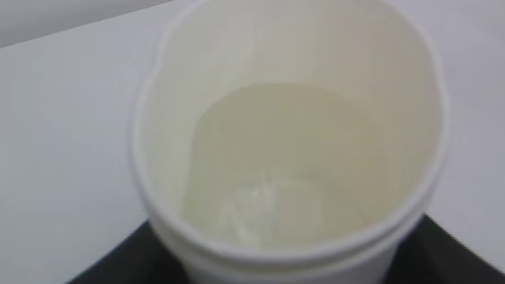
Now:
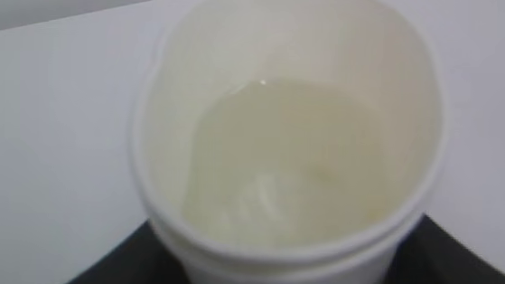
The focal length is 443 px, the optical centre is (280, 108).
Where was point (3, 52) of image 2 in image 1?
out of view
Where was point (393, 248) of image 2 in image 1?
on the gripper
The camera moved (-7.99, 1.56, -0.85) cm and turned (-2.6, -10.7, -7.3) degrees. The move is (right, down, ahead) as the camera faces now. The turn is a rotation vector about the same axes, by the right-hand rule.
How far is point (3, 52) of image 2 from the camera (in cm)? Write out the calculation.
Same point in image 1: out of view, so can't triangulate
Estimated depth ≈ 30.4 cm
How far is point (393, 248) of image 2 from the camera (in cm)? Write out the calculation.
Same point in image 1: it moves with the camera, so can't triangulate
Estimated depth ≈ 10.2 cm
